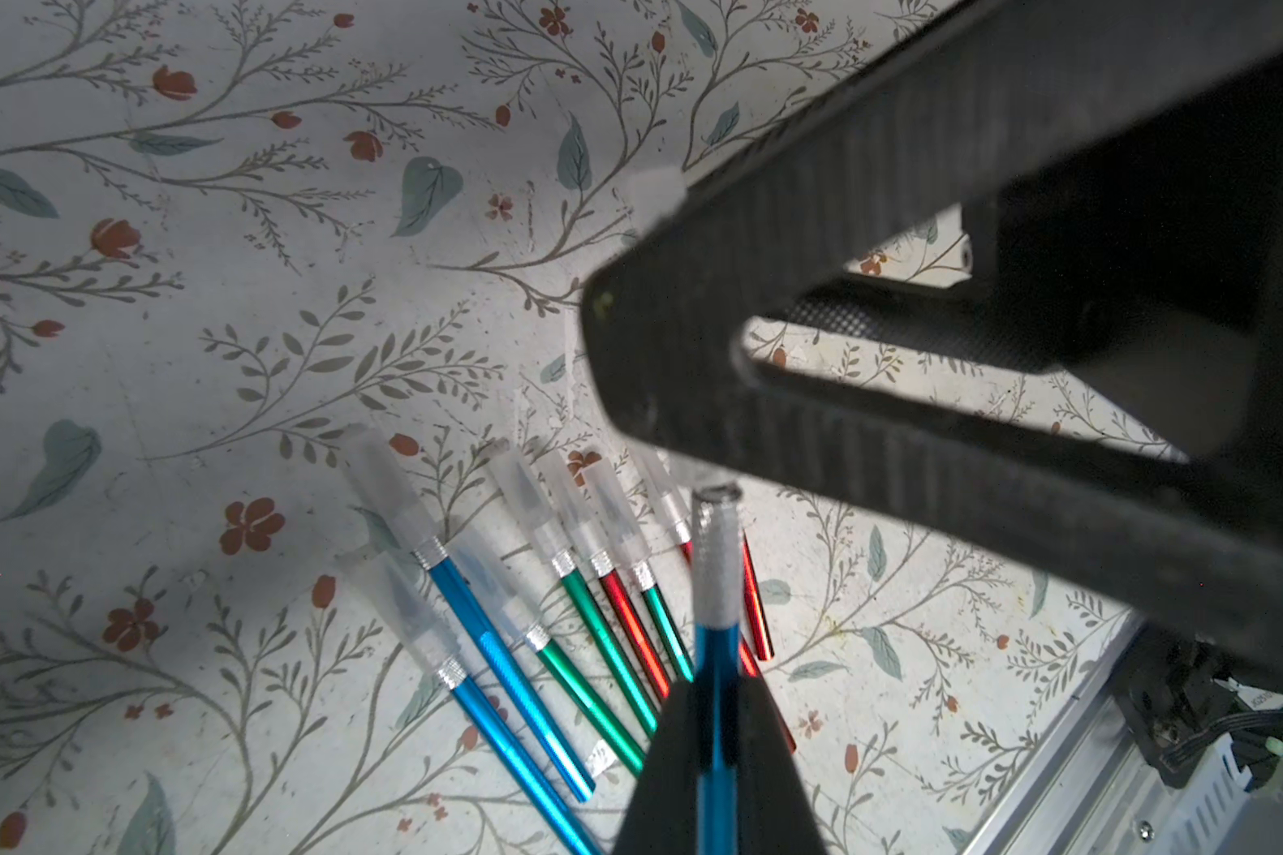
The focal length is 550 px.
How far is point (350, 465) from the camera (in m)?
0.183
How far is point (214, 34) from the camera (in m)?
0.187
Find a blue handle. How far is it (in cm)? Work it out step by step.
Location: (445, 576)
Edges: (437, 564), (589, 796)
Span in pixels = sqrt((589 - 437)^2 + (796 - 564)^2) = 277 px
Physical span: about 9.3 cm
Depth = focal length * physical span / span in pixels = 550 * 9.3 / 277 = 18.5 cm
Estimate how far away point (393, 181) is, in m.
0.203
